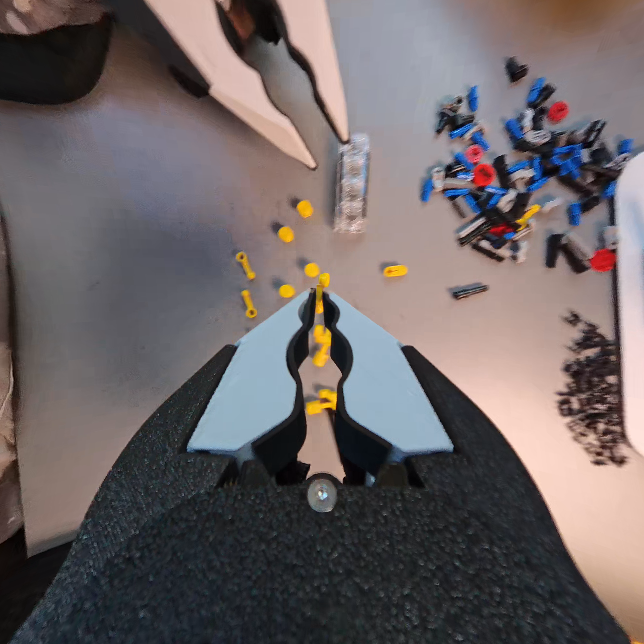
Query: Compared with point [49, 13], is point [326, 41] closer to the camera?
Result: yes
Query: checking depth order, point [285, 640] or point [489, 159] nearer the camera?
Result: point [285, 640]
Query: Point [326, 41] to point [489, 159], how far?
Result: ~5.6 inches
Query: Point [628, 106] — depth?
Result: ~7.6 inches
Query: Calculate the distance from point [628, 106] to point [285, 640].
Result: ~13.3 inches
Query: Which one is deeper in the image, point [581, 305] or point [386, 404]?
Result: point [581, 305]
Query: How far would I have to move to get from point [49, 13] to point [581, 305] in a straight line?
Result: ~17.7 inches
